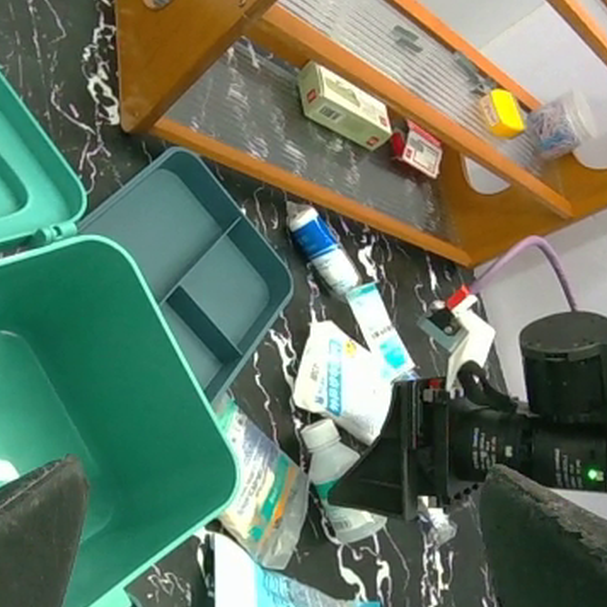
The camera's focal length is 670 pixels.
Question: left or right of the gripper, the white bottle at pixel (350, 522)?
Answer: Easy: right.

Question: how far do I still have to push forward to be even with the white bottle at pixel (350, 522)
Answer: It's 0.195 m.

